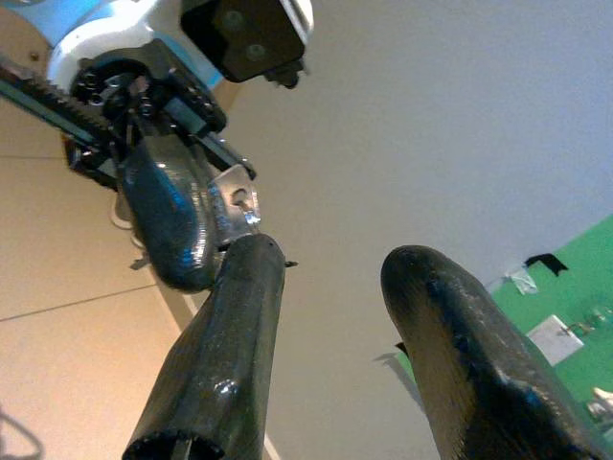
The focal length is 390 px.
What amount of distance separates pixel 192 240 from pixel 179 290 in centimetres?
1.4

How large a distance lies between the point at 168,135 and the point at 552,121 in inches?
21.03

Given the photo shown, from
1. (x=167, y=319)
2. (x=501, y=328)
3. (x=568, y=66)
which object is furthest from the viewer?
(x=167, y=319)

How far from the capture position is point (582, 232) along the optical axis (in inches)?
19.19

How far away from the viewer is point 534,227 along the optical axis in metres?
0.522

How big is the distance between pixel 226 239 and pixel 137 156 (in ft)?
0.125

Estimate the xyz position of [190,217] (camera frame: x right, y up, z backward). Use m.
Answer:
(-0.031, 0.002, -0.106)

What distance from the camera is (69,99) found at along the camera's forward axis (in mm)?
129

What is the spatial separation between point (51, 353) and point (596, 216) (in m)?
1.012

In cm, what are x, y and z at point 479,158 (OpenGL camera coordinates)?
(25.3, 9.6, -56.5)

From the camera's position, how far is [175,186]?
111 millimetres

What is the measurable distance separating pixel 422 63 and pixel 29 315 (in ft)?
3.095

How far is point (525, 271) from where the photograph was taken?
53.1 centimetres

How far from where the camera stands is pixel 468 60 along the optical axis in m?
0.565

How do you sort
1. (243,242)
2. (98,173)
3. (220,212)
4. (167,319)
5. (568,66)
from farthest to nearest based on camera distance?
(167,319) > (568,66) > (98,173) > (220,212) > (243,242)

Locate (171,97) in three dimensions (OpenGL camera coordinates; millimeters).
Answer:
(-47, 45, -139)

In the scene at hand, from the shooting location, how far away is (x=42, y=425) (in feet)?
2.499

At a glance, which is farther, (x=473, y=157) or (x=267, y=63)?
(x=473, y=157)

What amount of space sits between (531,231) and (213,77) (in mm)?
501

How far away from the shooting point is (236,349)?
6.1 cm

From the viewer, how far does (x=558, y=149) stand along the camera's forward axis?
50.1cm

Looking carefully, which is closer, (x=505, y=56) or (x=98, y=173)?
(x=98, y=173)

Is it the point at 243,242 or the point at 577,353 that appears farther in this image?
the point at 577,353
